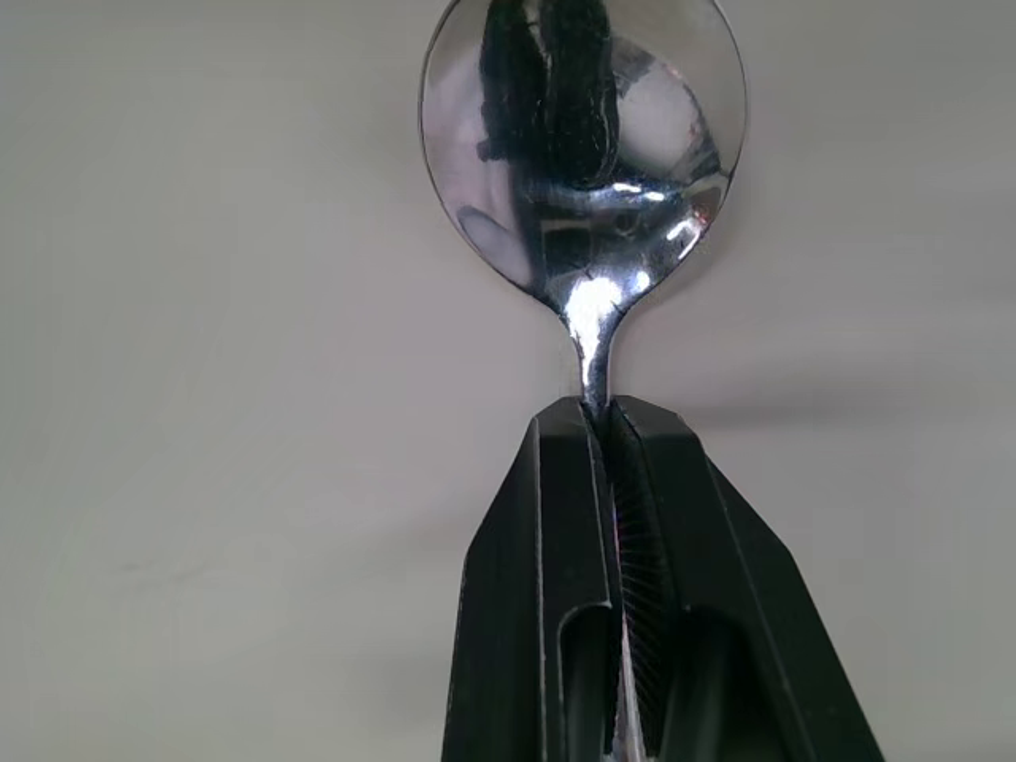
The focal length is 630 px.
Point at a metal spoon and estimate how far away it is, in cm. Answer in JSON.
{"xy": [583, 123], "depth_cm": 9.3}
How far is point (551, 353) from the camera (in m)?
0.11
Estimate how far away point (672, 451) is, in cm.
7.4
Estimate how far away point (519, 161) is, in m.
0.10
